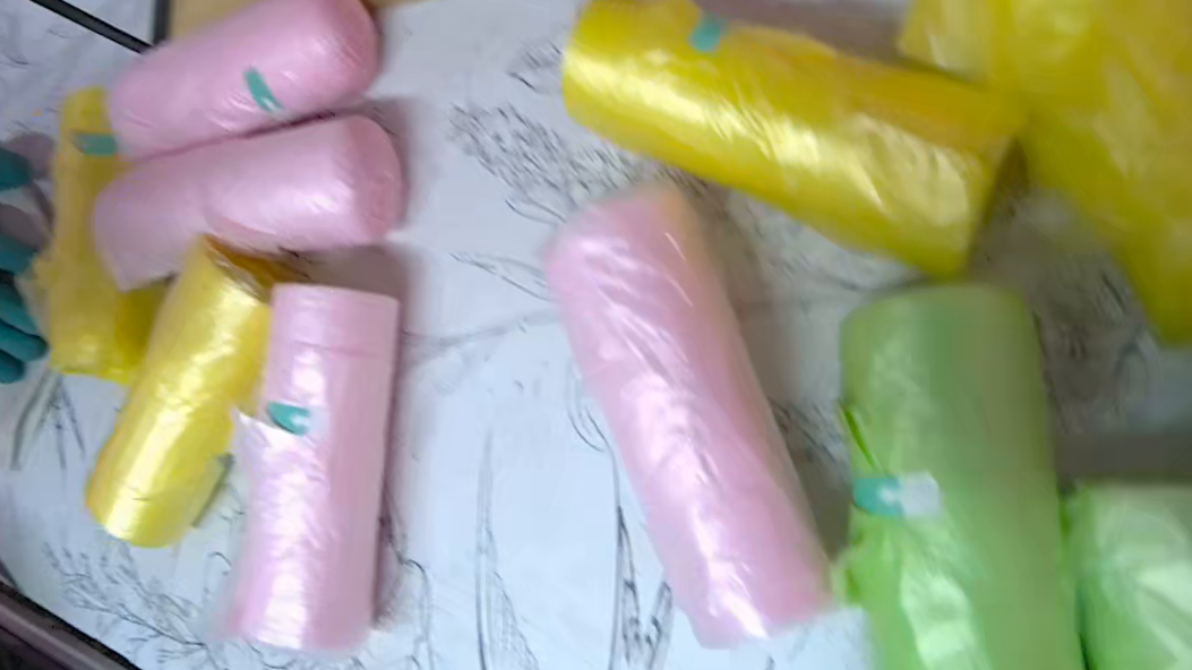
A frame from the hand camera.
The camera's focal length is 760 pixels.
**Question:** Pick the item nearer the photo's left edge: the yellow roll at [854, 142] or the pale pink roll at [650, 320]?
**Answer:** the pale pink roll

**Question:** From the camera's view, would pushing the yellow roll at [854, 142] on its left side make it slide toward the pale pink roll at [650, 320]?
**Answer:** no

